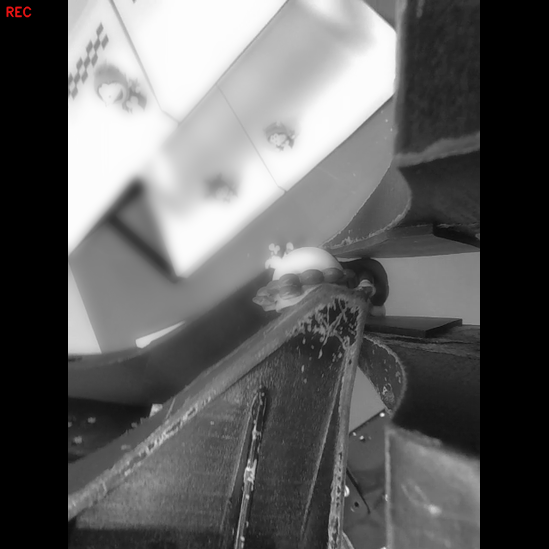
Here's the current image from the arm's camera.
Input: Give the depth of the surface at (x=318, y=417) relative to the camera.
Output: 86 millimetres
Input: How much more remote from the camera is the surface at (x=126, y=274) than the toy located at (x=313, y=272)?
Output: 568 millimetres
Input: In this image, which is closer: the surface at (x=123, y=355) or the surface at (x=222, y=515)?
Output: the surface at (x=222, y=515)
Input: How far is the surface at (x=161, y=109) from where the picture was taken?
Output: 305 millimetres
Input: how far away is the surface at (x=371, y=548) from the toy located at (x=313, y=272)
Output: 425 millimetres
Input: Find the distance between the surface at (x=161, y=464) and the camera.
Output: 77 millimetres
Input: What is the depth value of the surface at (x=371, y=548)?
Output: 382 millimetres
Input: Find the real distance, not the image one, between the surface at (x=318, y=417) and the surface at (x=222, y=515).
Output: 32 millimetres
